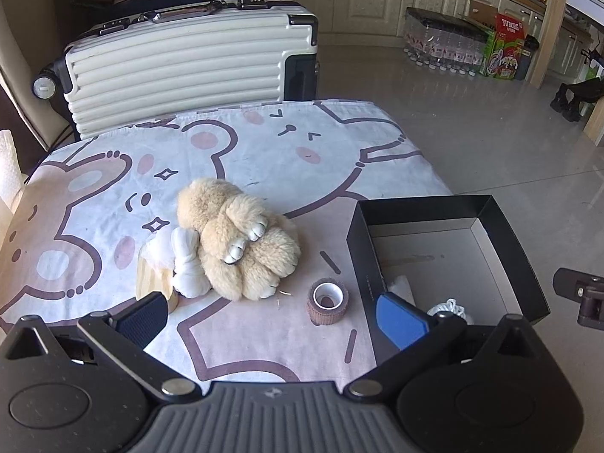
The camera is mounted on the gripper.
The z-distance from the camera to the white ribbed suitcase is forty-seven centimetres.
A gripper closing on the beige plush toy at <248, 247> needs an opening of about nine centimetres.
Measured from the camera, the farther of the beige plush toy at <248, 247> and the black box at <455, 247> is the black box.
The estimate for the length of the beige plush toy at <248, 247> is fourteen centimetres.
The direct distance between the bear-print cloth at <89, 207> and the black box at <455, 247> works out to fifty-three centimetres.
